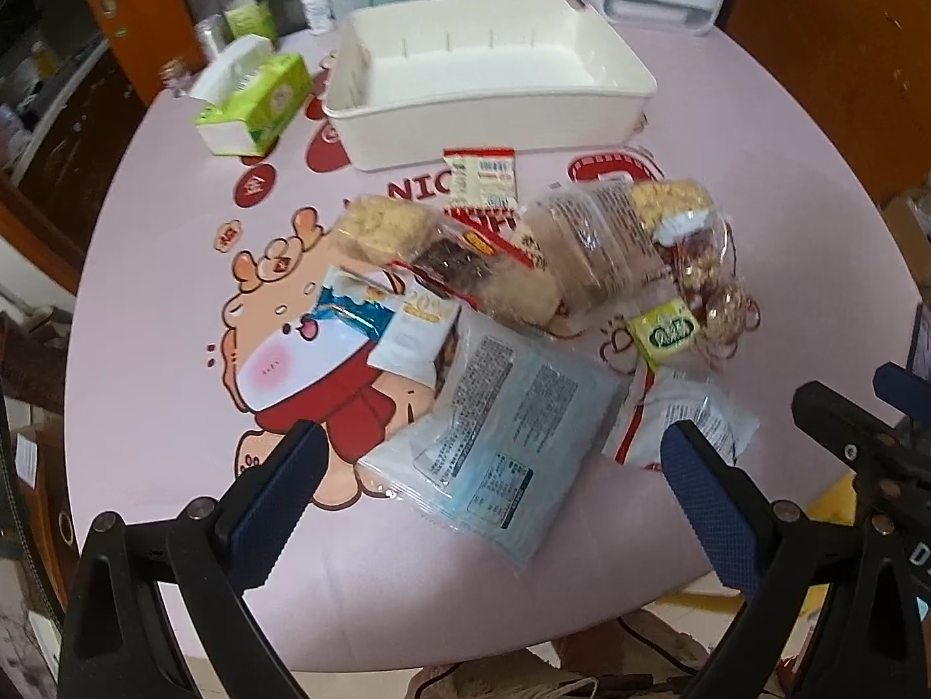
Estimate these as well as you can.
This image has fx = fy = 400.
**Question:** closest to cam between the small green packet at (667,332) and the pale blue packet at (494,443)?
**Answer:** the pale blue packet

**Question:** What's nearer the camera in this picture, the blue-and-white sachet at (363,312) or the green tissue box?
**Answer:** the blue-and-white sachet

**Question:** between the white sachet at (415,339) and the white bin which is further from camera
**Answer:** the white bin

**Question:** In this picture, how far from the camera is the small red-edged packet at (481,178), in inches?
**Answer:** about 14.3 inches

